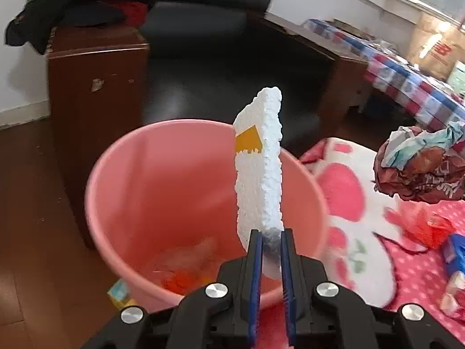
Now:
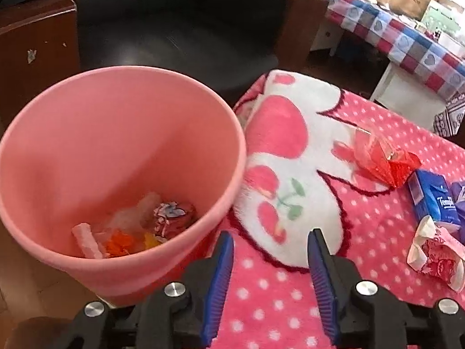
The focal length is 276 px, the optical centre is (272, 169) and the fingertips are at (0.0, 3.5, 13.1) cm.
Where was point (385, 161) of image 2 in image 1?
[427, 227]
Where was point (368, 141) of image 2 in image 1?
[414, 209]
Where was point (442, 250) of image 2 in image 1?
out of view
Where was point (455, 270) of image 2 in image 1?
out of view
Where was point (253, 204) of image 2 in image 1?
[331, 259]
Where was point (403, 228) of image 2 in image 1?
[438, 282]
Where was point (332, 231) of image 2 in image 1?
[386, 283]
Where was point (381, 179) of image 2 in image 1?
[422, 241]
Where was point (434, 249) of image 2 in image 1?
[463, 298]
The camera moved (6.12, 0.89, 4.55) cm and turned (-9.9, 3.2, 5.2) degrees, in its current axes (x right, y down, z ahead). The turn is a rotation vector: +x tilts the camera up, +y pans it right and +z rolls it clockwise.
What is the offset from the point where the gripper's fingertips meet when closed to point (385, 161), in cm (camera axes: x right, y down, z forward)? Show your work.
In image 1: (427, 227)
Lens distortion: too large to triangulate
Depth by eye ~ 26.9 cm
Right of the camera ~ 11.7 cm
Down from the camera ~ -0.8 cm
From the fingertips = (right, down, depth) - fingertips = (11.7, -0.8, 26.9) - (0.0, 3.5, 13.1) = (11.7, -4.3, 13.8) cm
Would closing now pinch that exact spot? no
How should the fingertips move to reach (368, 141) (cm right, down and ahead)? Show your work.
In image 1: (414, 209)
Lens distortion: too large to triangulate
Depth by eye ~ 28.2 cm
Right of the camera ~ 10.3 cm
Down from the camera ~ -3.0 cm
From the fingertips = (right, down, depth) - fingertips = (10.3, -3.0, 28.2) - (0.0, 3.5, 13.1) = (10.3, -6.5, 15.1) cm
Would closing now pinch that exact spot? no
